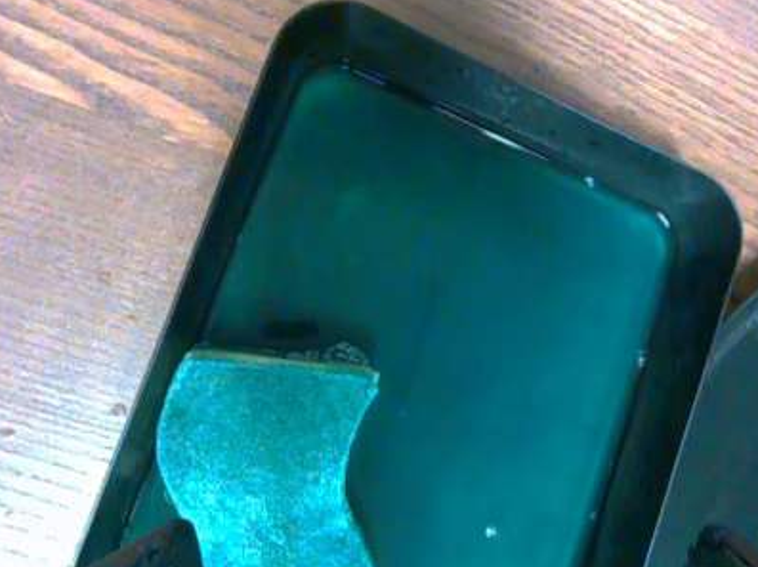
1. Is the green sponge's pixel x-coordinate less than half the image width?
yes
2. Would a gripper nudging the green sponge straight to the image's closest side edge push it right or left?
left
